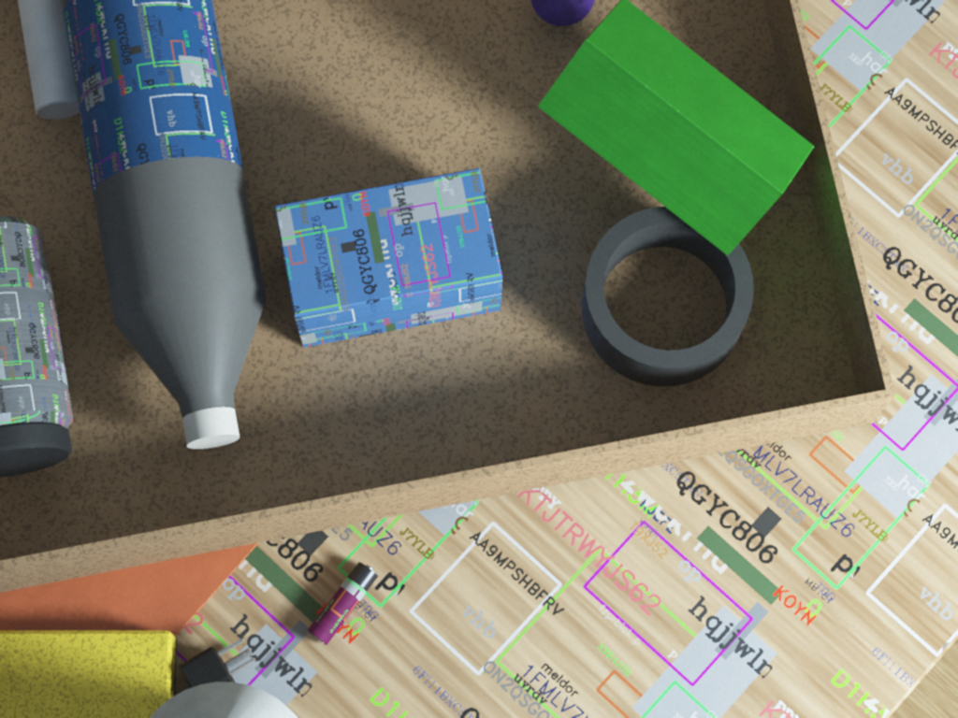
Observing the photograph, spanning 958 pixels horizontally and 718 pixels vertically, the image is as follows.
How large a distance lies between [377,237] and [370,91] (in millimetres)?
138

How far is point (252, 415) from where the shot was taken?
1315 mm

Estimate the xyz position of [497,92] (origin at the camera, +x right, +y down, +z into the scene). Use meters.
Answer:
(0.011, -0.163, 1.363)

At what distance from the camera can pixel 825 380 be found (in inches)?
52.03

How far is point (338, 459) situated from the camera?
1.31 m

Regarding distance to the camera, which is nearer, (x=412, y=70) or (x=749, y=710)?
(x=749, y=710)

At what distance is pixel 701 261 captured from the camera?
4.391 feet

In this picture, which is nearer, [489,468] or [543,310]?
[489,468]

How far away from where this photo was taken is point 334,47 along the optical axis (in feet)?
4.49

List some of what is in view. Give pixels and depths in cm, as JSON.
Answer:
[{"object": "block", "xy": [675, 126], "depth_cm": 124.4}, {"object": "battery", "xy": [342, 603], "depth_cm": 128.0}]

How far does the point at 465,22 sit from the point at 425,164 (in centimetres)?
9.5

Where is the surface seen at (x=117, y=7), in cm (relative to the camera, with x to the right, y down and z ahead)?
(-20.8, -20.2, 128.1)

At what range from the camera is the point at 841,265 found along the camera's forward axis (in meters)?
1.30

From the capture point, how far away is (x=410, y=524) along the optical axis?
1.31 meters

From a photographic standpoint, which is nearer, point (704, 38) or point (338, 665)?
point (338, 665)

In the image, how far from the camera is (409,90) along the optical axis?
1.36 meters

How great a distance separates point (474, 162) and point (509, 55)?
72mm

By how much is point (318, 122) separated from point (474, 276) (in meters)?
0.17
